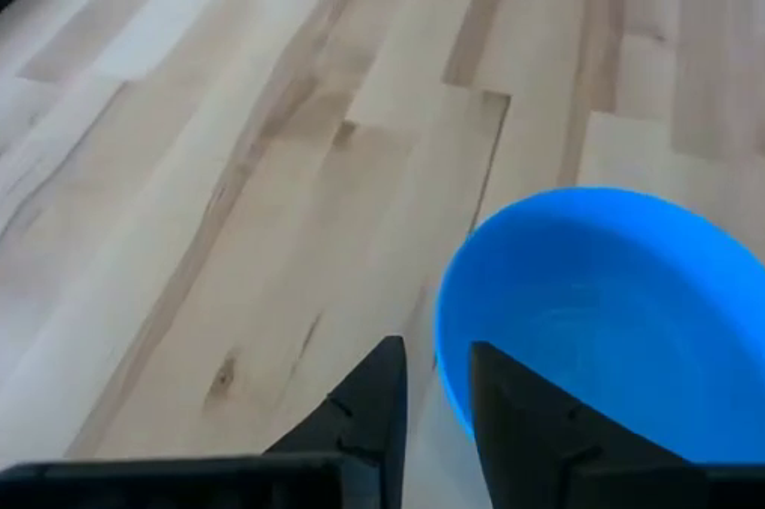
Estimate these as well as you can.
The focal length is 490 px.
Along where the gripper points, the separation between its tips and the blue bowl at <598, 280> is 3.4 in.
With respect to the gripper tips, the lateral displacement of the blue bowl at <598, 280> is 2.8 in to the right.
